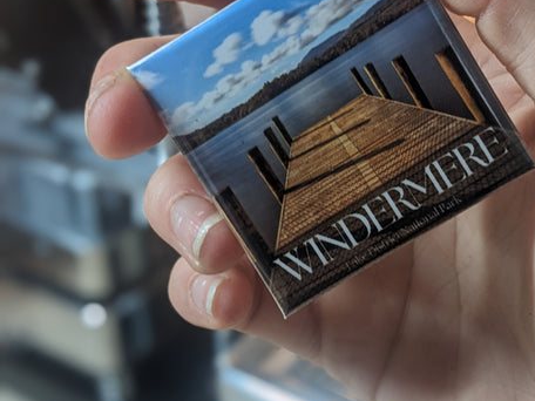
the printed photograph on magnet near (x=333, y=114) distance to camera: 7.9 inches.
